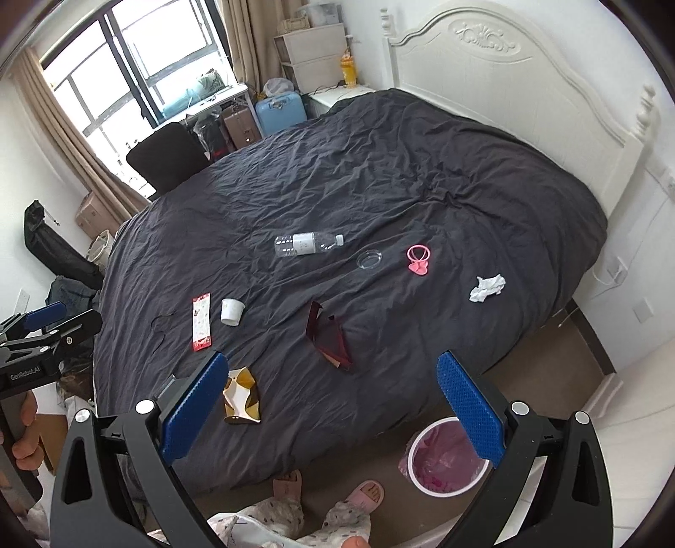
Q1. Is it more than 81 cm from the camera to the point at (x=378, y=311)? Yes or no?
A1. no

Q2. Let me check the distance from the point at (x=242, y=205) to the point at (x=514, y=238). Give it in centimetres.
A2. about 101.5 cm

Q3. Is it more than 100 cm from the camera to the point at (x=249, y=71)? Yes or no?
A3. yes

